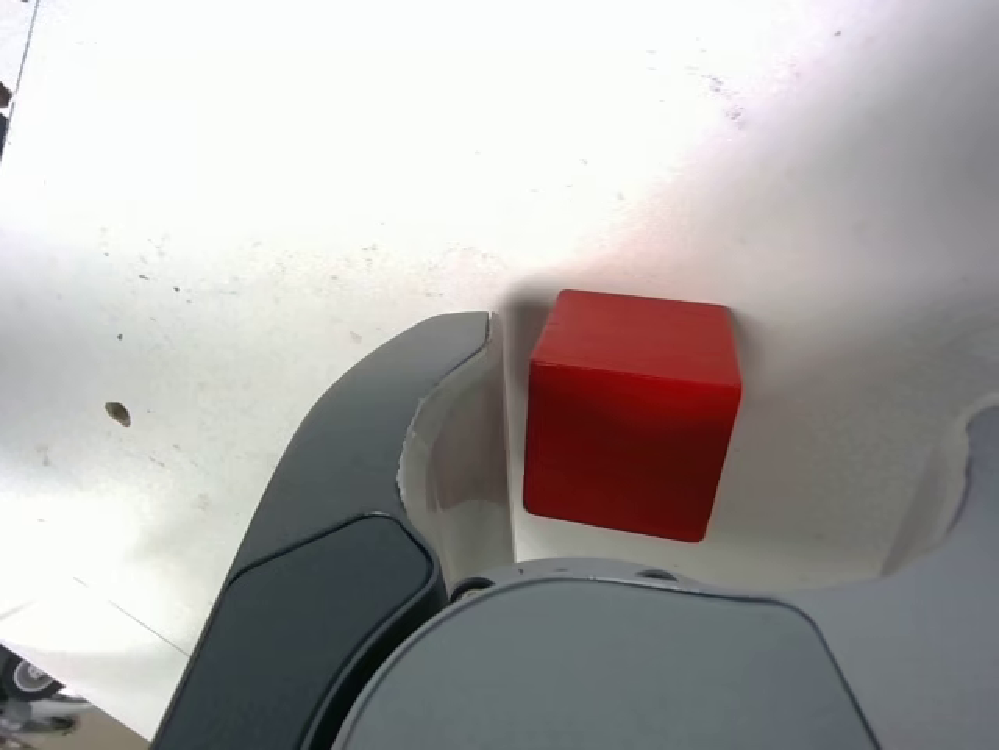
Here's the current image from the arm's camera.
How broad is the red cube?
Answer:
Approx. 39 mm.
